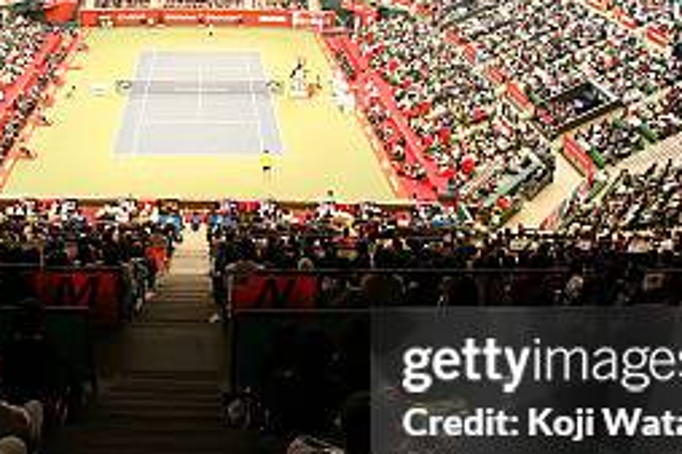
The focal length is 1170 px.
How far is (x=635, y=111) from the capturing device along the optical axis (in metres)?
40.7

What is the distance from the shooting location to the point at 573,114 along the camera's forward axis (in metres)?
41.5

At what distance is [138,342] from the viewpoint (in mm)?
13485

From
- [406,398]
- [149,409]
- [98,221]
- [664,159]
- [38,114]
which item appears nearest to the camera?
[406,398]

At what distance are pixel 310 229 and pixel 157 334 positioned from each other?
12750 millimetres

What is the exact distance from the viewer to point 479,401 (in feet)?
26.2

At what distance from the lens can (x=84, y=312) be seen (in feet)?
33.9

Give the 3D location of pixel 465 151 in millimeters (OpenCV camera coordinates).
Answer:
(4071, -2485, 39289)

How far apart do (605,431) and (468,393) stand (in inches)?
36.0

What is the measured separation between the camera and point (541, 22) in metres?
51.7

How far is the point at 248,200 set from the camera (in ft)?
118

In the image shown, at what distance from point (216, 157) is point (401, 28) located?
17600 millimetres

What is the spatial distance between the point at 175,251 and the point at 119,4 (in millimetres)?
34777

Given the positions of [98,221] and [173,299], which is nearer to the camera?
[173,299]

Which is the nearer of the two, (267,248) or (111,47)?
(267,248)

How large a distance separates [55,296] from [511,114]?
99.9 feet

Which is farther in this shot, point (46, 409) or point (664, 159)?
point (664, 159)

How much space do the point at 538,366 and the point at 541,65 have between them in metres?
39.2

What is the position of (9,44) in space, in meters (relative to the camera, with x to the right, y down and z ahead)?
(-14.64, -8.07, 50.60)

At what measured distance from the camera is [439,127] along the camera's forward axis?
4175 centimetres

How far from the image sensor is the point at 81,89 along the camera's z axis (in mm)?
47993

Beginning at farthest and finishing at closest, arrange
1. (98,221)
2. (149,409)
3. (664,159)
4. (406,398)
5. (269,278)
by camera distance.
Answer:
(664,159)
(98,221)
(269,278)
(149,409)
(406,398)

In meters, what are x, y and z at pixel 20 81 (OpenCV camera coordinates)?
(-13.01, -5.88, 46.54)
